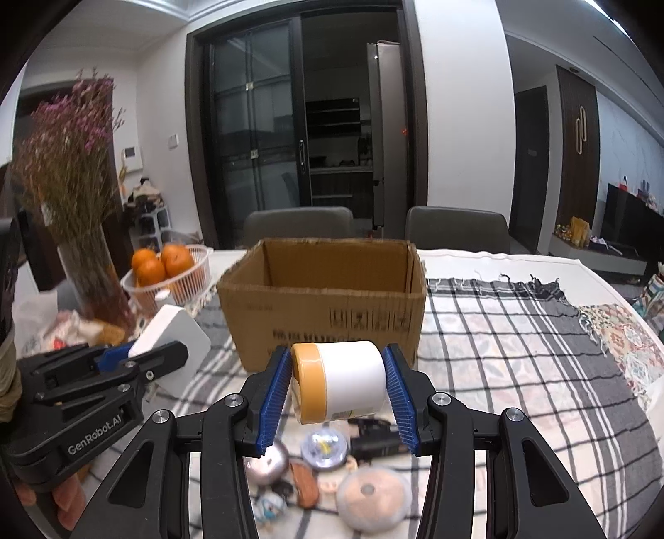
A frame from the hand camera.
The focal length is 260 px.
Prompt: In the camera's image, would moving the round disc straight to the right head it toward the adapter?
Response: No.

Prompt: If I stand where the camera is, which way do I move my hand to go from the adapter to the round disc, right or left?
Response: Right.

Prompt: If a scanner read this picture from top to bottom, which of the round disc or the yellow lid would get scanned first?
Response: The yellow lid.

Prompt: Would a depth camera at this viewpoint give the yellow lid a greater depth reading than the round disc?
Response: No.

